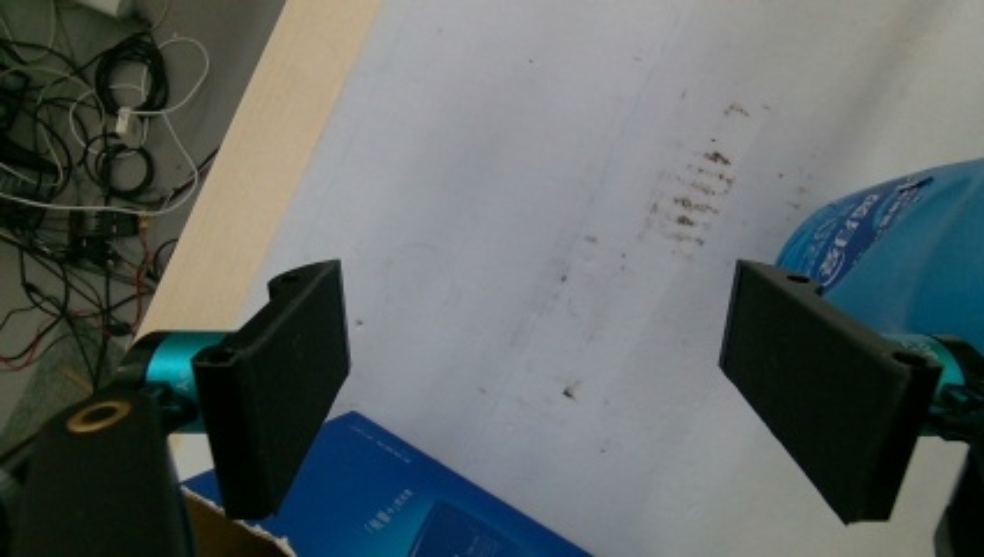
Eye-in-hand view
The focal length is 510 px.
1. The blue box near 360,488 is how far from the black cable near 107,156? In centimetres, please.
about 132.5 centimetres
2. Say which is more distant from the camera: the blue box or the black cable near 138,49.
the black cable
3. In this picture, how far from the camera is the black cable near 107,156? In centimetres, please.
about 120.1 centimetres
